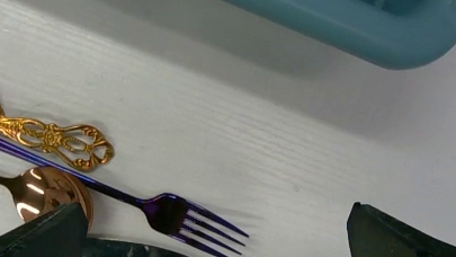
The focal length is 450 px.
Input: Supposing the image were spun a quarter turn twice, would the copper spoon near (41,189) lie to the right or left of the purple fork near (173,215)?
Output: Right
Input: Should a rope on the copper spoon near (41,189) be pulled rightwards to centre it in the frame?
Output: Yes
